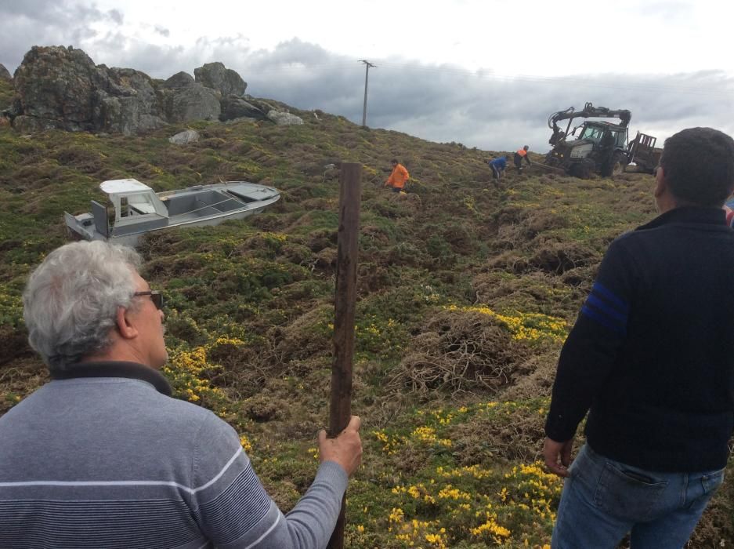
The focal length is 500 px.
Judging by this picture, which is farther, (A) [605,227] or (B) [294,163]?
(B) [294,163]

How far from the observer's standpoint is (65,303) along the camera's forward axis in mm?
1481

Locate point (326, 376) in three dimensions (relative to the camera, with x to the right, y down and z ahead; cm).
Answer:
(-57, 143, 706)

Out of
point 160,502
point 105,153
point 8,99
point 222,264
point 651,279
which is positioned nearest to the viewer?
point 160,502

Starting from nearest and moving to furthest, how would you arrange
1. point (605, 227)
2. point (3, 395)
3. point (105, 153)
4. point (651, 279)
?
point (651, 279)
point (3, 395)
point (605, 227)
point (105, 153)

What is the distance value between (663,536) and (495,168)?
22.4 m

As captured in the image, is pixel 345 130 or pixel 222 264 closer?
pixel 222 264

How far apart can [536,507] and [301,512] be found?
2896 mm

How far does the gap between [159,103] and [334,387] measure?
38033mm

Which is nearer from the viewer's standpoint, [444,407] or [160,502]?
[160,502]

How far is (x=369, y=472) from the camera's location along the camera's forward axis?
4770 mm

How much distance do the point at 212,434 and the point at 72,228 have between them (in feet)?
44.6

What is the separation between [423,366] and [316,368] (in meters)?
1.57

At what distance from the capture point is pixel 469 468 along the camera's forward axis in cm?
453

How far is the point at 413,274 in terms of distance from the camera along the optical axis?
11367 millimetres

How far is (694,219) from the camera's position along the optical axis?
200 centimetres

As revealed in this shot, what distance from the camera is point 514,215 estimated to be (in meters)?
16.3

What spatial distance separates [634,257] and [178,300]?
8.95 meters

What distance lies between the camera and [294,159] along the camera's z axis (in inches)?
1001

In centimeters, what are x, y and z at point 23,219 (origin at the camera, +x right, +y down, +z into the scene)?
(-996, -160, 1455)

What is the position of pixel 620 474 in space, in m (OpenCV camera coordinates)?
(1.03, 0.82, 2.05)

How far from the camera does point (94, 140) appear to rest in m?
26.4

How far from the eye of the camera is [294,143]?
2905 centimetres
